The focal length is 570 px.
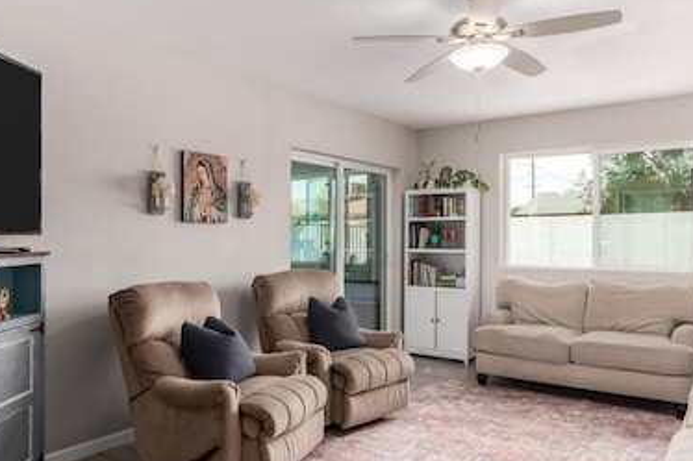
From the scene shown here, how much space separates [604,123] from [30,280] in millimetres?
4995

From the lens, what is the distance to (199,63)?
157 inches

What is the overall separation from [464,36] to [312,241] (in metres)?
2.75

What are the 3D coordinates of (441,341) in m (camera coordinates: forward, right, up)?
(5.93, 0.97, -1.14)

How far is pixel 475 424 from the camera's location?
397 centimetres

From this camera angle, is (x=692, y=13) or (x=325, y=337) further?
(x=325, y=337)

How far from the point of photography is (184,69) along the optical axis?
3885mm

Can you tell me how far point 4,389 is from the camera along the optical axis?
8.27 ft

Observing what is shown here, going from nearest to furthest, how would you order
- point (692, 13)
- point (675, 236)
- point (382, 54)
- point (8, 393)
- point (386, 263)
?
point (8, 393) < point (692, 13) < point (382, 54) < point (675, 236) < point (386, 263)

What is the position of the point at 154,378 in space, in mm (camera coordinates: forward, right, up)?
(2960, -1000, -770)

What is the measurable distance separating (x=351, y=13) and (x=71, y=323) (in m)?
2.35

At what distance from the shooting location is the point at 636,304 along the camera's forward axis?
16.1 ft

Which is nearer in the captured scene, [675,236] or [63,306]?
[63,306]

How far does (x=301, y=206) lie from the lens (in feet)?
16.9

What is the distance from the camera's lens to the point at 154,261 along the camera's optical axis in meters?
3.70

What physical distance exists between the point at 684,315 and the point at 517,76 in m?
2.36

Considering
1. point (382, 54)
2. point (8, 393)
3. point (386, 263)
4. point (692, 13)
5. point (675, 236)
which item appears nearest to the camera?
point (8, 393)

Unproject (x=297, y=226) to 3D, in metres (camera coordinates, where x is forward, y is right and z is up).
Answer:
(5.11, -0.44, 0.04)

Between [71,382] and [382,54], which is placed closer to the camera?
[71,382]

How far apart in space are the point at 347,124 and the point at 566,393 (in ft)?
9.99

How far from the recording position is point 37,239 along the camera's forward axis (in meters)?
3.07

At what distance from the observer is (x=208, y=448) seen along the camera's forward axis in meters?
2.75

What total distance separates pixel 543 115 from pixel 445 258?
178cm
